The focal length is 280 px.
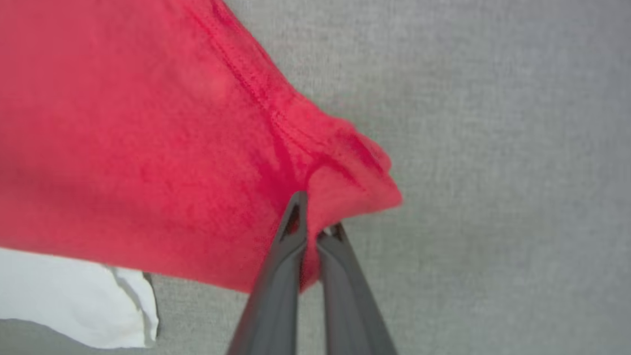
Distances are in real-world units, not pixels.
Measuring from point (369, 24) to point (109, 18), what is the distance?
133 mm

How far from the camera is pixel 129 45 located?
13.7 centimetres

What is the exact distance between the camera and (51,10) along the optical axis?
133 mm

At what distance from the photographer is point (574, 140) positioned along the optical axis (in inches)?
6.11

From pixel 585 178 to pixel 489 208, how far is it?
0.199 feet

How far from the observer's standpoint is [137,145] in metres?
0.144

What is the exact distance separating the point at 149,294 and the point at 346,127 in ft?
0.487

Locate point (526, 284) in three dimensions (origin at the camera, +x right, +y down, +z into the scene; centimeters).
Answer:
(12.6, 6.4, 16.4)

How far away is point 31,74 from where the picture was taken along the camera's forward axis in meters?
0.138

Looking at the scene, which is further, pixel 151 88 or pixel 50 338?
pixel 50 338

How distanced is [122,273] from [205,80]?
0.396ft

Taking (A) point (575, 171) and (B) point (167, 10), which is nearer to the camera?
(B) point (167, 10)

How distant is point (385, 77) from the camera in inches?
5.72

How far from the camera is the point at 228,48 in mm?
137

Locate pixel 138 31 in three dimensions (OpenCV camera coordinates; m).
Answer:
(-0.090, -0.075, 0.136)

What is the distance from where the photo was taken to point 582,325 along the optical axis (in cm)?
17.0

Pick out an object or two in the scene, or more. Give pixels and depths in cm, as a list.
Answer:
- garment [340, 164]: 13.9 cm

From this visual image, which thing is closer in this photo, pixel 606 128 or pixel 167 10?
pixel 167 10
